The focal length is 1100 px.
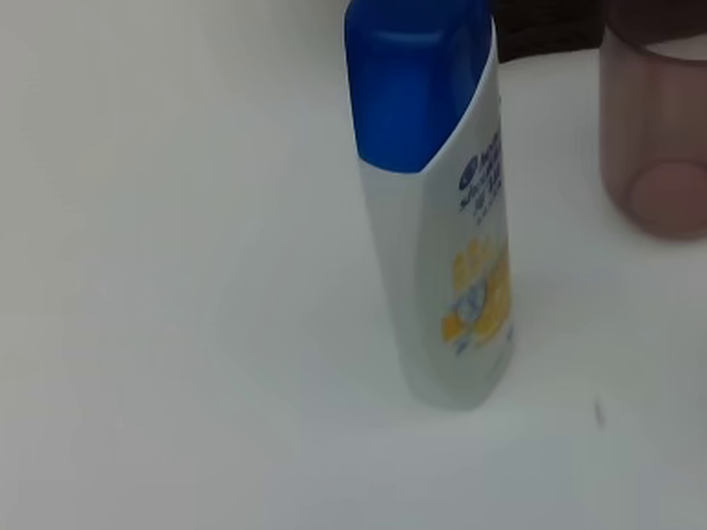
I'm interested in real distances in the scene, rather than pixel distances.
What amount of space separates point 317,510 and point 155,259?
5.59 inches

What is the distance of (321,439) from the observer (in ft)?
1.376

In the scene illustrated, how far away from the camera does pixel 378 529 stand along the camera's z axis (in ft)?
1.293

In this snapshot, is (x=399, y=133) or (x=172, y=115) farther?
(x=172, y=115)

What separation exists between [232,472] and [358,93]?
17.0cm

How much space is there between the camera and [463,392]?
0.409m

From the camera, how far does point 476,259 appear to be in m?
0.360

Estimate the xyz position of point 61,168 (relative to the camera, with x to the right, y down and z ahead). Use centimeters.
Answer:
(-13.3, -4.4, 52.2)

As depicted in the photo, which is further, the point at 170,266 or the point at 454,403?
the point at 170,266

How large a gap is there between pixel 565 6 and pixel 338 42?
0.382 ft

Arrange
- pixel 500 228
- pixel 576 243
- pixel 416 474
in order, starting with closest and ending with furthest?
1. pixel 500 228
2. pixel 416 474
3. pixel 576 243

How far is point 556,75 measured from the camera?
20.50 inches

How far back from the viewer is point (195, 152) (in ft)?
1.703

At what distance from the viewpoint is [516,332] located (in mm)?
437

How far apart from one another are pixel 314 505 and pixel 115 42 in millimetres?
280

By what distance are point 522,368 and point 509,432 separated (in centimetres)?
2.9

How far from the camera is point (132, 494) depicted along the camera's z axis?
41.6 centimetres

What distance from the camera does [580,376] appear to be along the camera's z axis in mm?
421

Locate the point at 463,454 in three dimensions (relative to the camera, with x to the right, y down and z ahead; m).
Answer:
(0.041, 0.070, 0.408)

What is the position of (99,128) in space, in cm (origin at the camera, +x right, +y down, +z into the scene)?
(-11.9, -6.4, 53.5)

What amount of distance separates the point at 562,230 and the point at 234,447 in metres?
0.163

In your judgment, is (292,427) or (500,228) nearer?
(500,228)

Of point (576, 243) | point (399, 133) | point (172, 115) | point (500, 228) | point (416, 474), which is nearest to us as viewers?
point (399, 133)
